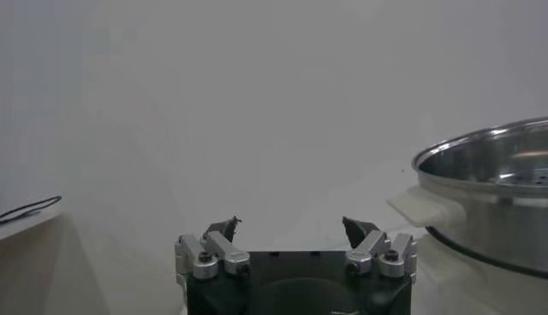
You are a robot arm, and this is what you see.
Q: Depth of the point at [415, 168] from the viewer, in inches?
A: 12.7 in
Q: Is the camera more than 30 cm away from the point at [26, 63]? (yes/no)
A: yes
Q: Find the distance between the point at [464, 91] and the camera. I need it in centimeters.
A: 61.7 cm
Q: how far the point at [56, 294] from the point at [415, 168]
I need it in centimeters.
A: 80.9 cm
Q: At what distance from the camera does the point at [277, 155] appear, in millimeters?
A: 618 mm
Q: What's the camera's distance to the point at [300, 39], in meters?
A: 0.582 m
